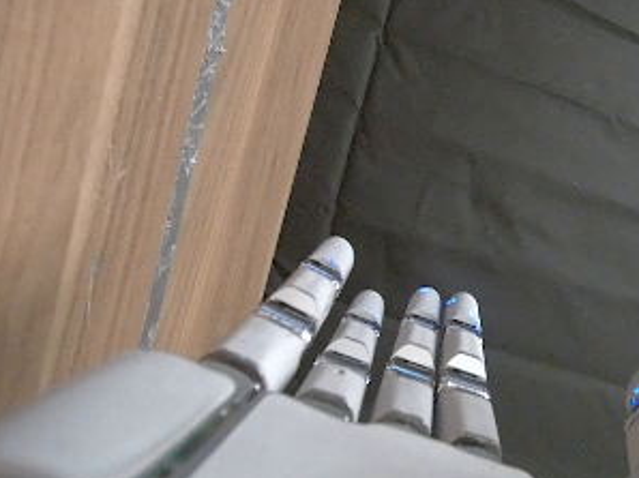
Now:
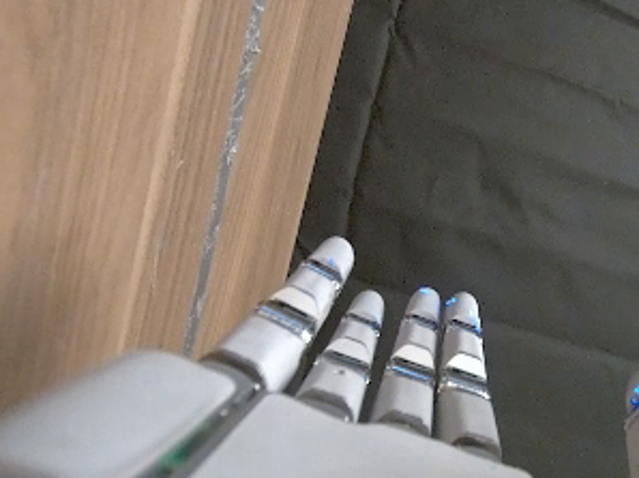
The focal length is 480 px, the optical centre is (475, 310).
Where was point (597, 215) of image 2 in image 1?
[593, 236]
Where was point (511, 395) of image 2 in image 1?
[506, 423]
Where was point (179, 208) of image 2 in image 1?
[121, 225]
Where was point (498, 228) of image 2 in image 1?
[489, 248]
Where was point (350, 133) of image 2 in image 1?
[333, 147]
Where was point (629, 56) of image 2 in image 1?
[627, 72]
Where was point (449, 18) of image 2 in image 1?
[439, 28]
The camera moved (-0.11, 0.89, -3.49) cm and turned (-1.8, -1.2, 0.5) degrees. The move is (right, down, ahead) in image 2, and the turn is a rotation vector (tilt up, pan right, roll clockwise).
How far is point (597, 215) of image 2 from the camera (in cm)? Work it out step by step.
Match in image 1: (593, 236)
Lens distortion: small, but non-square pixels can throw off triangulation
Depth ~ 61.5 cm
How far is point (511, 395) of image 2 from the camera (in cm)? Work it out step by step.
Match in image 1: (506, 423)
Lens distortion: small, but non-square pixels can throw off triangulation
Depth ~ 64.7 cm
